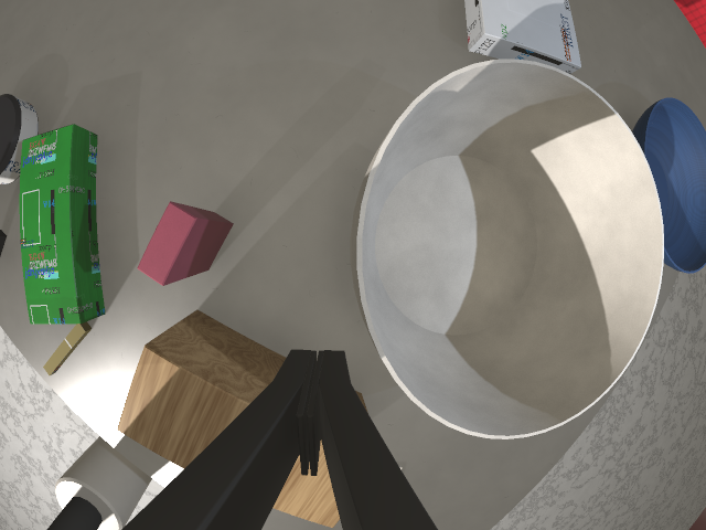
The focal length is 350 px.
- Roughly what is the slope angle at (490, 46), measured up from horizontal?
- 90 degrees
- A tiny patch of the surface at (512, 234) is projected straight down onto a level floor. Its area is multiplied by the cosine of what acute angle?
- 0 degrees
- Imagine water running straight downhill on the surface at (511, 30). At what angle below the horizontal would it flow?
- 0 degrees
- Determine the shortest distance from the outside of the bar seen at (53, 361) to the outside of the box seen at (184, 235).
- 119 millimetres
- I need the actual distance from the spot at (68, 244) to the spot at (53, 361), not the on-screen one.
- 124 millimetres
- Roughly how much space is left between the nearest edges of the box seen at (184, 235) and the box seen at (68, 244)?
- 87 millimetres
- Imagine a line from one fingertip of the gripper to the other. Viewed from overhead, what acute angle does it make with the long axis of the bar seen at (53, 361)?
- 40 degrees
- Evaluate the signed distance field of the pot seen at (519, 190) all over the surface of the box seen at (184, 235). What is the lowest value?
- 80 millimetres
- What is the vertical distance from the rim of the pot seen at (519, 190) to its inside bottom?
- 117 millimetres
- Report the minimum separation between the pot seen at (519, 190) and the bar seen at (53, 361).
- 235 millimetres
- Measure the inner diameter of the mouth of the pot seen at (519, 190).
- 200 millimetres
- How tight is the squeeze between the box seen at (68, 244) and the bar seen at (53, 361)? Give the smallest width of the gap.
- 4 millimetres
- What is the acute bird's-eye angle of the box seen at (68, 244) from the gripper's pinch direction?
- 86 degrees
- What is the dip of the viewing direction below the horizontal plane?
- 82 degrees
